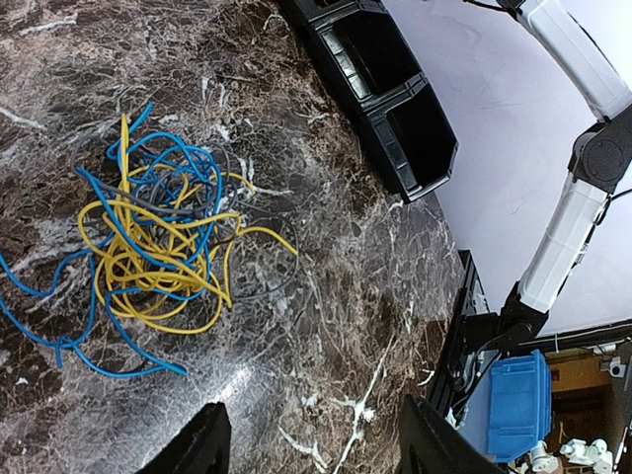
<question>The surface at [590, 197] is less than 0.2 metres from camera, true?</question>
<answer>no</answer>
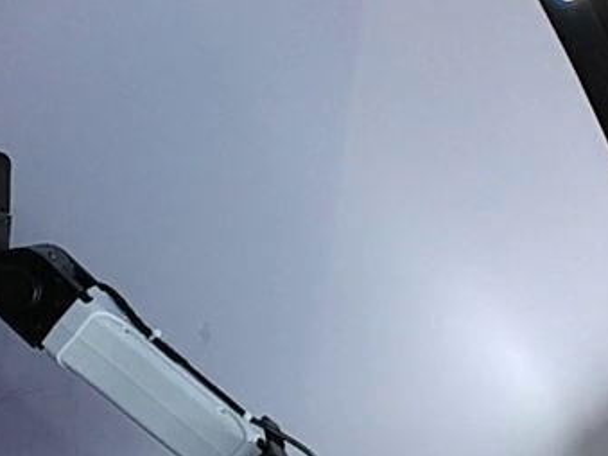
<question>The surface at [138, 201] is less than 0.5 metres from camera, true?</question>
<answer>no</answer>
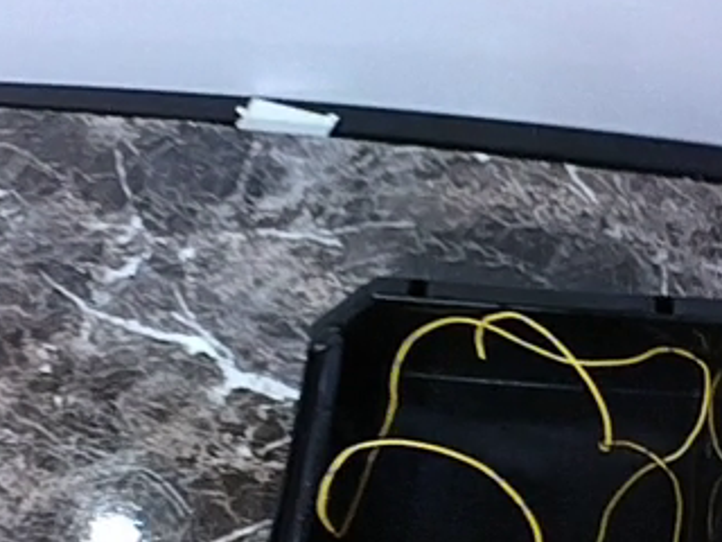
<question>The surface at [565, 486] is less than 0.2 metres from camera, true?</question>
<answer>no</answer>
